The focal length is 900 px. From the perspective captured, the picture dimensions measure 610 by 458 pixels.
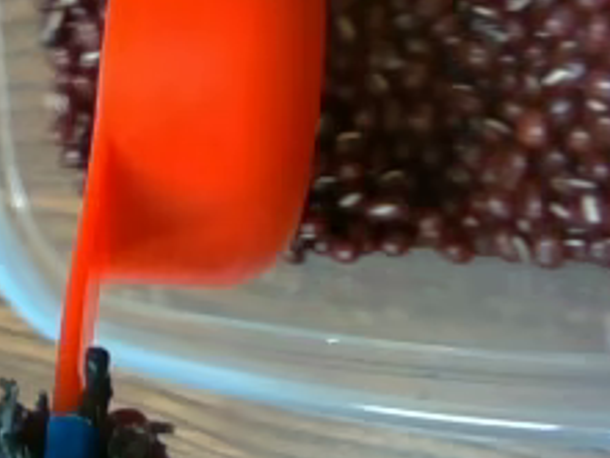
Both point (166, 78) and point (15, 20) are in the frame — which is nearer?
point (166, 78)

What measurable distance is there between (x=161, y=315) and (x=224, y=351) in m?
0.016

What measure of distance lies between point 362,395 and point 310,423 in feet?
0.316

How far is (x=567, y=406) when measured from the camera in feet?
0.418

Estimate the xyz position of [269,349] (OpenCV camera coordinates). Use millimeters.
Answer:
(-6, 19, 151)

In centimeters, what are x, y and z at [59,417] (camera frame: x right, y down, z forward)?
(-2.3, 1.8, 8.4)

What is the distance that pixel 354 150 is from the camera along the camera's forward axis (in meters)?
0.184

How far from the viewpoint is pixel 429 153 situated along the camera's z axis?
18.1 cm

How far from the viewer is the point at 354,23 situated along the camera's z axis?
0.178 metres

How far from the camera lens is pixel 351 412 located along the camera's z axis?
0.142 meters

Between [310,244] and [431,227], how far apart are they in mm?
26

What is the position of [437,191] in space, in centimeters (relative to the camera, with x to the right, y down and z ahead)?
(2.4, -0.8, 18.2)

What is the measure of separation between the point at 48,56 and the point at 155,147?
0.256ft

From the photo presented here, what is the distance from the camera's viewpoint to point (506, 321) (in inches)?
7.77

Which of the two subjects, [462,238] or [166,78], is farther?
[462,238]

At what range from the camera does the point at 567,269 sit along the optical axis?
0.183 m

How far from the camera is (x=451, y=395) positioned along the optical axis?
134mm

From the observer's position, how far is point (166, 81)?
117mm

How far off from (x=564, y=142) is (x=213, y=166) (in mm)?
75

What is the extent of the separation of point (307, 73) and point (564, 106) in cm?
6.0
